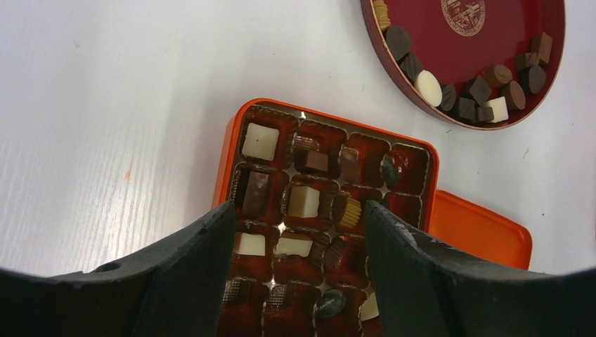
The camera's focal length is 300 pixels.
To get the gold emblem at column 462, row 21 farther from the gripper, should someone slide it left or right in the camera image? Right.
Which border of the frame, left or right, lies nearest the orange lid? Right.
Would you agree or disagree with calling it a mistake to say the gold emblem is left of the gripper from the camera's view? Agree.
